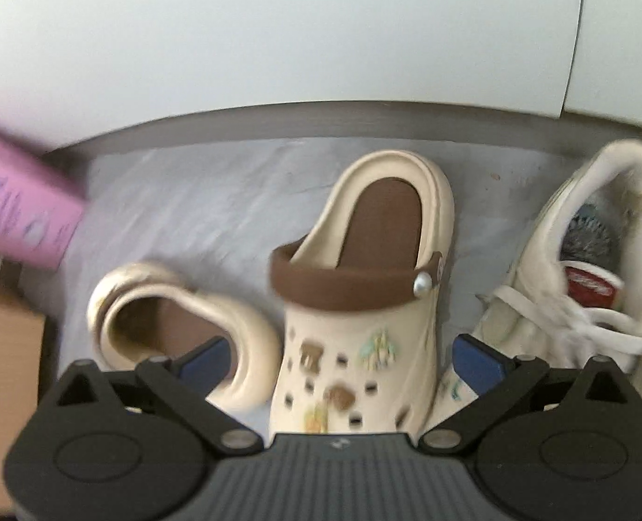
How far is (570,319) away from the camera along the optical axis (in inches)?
5.52

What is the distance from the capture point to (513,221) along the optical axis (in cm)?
25.3

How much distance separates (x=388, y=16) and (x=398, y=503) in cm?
20.1

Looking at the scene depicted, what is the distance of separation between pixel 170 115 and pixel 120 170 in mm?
261

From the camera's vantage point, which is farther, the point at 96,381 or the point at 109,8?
the point at 109,8

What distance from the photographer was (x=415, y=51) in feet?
0.562

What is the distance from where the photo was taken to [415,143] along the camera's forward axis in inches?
11.98

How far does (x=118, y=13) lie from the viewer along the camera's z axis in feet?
0.570

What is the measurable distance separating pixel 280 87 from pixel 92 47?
18.3 cm

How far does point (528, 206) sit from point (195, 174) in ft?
1.246

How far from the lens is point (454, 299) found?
0.848ft

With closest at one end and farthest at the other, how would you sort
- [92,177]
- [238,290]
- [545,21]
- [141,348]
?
[545,21], [141,348], [238,290], [92,177]

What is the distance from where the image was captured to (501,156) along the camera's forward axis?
0.879 ft

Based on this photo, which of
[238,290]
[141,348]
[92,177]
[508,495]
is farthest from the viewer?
[92,177]

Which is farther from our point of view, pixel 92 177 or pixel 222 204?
pixel 92 177

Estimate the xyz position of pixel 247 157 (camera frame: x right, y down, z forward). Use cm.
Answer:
(-8.7, -12.0, 39.0)

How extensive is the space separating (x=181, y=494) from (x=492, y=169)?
0.306 meters

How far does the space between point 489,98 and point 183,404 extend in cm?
22.6

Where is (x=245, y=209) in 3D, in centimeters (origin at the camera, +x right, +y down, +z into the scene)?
(-8.1, -5.5, 36.9)

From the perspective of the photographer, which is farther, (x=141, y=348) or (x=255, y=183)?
(x=255, y=183)

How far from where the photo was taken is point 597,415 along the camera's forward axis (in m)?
0.051

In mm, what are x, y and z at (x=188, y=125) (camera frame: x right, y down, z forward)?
(-160, -160, 376)

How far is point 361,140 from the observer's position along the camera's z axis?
33.1cm
